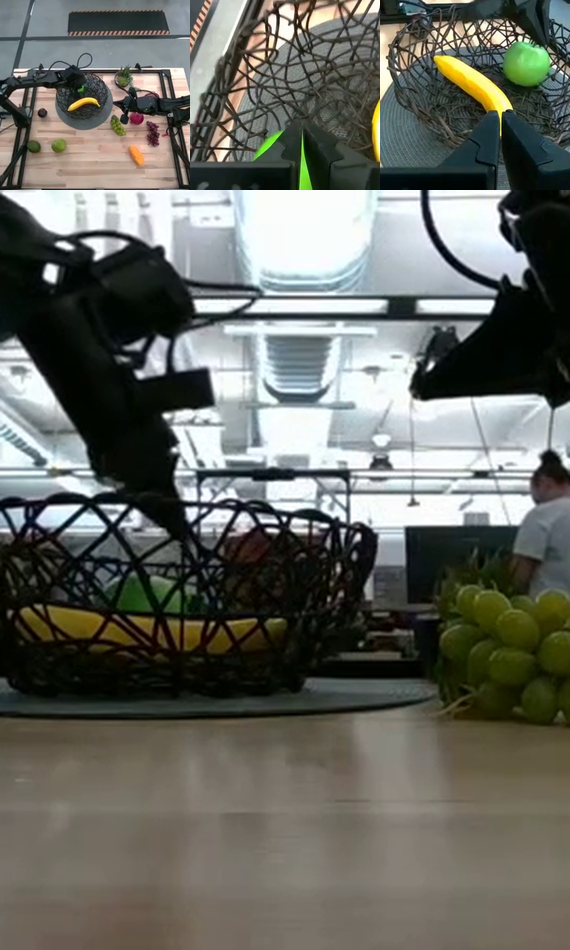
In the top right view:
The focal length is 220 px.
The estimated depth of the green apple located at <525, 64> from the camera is 13.8 in.
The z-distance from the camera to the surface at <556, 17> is 103.7 in.
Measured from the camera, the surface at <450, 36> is 21.0 in away.
